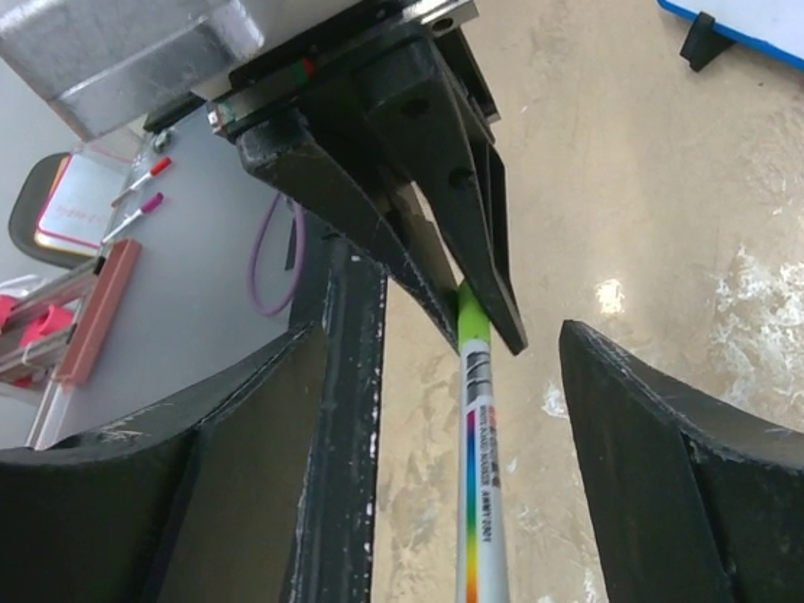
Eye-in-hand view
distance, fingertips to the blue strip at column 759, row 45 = 0.330m.
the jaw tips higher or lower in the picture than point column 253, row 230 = Lower.
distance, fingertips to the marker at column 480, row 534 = 0.050m.
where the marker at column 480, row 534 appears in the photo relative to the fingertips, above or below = Below.
